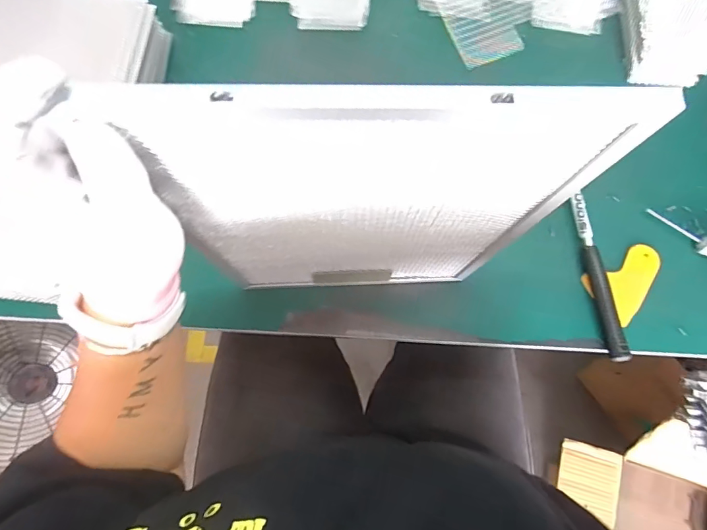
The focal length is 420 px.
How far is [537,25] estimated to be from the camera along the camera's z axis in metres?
0.602

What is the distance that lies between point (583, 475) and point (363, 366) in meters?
0.553

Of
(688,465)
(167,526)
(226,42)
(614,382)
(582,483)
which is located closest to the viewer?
(167,526)

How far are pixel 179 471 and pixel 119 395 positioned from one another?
12.5 cm

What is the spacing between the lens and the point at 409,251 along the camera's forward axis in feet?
1.277

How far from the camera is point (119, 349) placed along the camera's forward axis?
0.878 feet

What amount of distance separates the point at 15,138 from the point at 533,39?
0.661 meters

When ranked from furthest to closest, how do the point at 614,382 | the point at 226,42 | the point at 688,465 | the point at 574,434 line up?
1. the point at 574,434
2. the point at 614,382
3. the point at 688,465
4. the point at 226,42

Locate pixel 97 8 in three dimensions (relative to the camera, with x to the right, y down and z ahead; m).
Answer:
(-0.275, -0.276, 0.451)

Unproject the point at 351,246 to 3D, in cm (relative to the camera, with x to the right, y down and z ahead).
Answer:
(-0.2, -1.6, 37.7)

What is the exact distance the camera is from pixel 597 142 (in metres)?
0.201

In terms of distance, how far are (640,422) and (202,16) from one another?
3.846 feet

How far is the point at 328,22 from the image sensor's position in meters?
0.573

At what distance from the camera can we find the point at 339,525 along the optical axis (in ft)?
0.815

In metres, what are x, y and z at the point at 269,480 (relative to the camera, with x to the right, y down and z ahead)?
(-0.059, 0.151, 0.294)

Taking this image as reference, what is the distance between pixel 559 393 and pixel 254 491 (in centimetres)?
117.6

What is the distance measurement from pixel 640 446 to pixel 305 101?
3.001ft

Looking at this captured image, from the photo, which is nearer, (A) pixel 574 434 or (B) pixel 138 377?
(B) pixel 138 377

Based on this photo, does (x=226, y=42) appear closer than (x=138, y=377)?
No

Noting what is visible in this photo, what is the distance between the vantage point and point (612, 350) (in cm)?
47.3

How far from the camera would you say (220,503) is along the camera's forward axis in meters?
0.276

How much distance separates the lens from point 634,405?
0.965m

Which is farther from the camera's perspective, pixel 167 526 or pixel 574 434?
pixel 574 434
